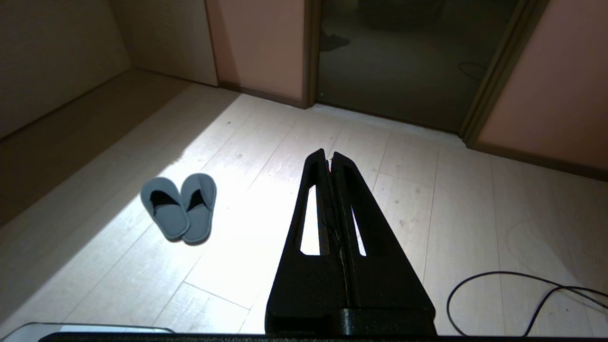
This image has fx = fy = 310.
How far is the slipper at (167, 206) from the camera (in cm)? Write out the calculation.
Physical size ≈ 9.8 cm
Endpoints: (152, 217), (180, 198)
Size in pixels = √((180 − 152)² + (217 − 198)²) = 34 px
Distance = focal length × physical size / size in pixels = 310 × 9.8 / 34 = 89.4 cm
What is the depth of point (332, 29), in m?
1.189
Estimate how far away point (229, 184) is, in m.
1.064
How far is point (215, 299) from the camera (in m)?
0.771
